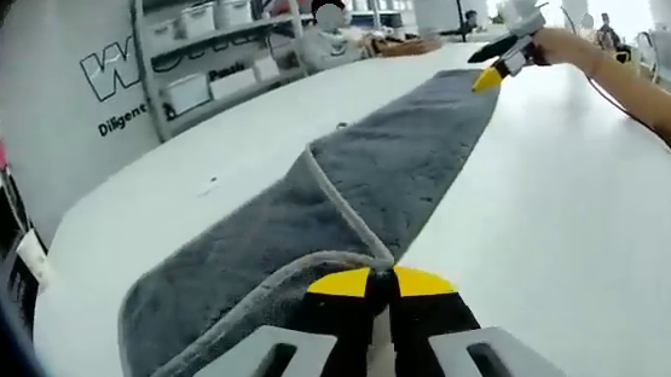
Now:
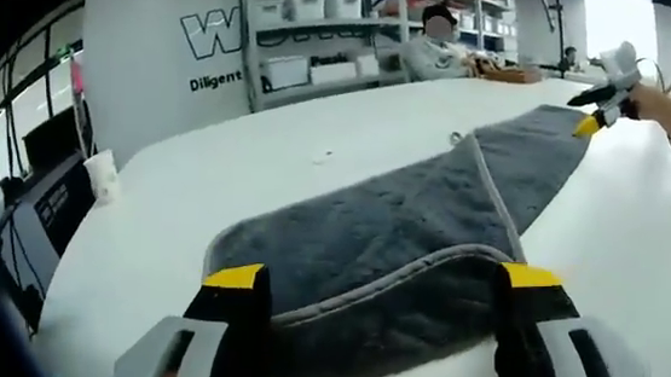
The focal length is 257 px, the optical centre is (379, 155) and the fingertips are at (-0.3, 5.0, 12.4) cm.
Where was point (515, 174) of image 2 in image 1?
[405, 160]
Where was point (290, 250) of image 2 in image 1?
[177, 304]
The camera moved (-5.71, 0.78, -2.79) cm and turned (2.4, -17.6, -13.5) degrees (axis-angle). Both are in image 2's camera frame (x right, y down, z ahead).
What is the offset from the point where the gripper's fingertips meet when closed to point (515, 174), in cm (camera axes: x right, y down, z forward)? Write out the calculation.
Match in image 1: (405, 160)
Lens distortion: too large to triangulate
Depth: about 26.7 cm
Right of the camera: about 15.7 cm
Down from the camera: about 2.2 cm
Offset = (right, down, depth) - fingertips = (15.7, 2.2, 26.7) - (-0.3, 5.0, 12.4) = (16.0, -2.8, 14.3) cm
Between the fingers? no
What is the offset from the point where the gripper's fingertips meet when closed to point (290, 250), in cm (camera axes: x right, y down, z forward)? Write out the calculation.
Match in image 1: (177, 304)
Lens distortion: too large to triangulate
Depth: about 18.5 cm
Right of the camera: about -7.0 cm
Down from the camera: about 7.6 cm
Offset = (right, down, depth) - fingertips = (-7.0, 7.6, 18.5) - (-0.3, 5.0, 12.4) = (-6.7, 2.6, 6.1) cm
Between the fingers? no
